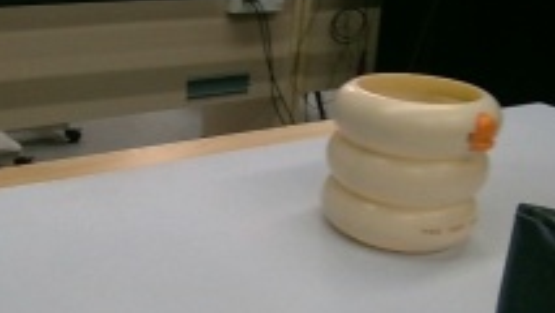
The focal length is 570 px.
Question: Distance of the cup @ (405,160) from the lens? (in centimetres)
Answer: 36.4 centimeters.

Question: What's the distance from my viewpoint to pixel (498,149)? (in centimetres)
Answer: 59.6 centimeters.

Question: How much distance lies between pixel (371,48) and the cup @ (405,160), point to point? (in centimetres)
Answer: 160.8 centimeters.

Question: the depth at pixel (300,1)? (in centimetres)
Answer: 174.4 centimeters.

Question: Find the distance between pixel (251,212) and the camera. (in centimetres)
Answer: 42.7 centimeters.

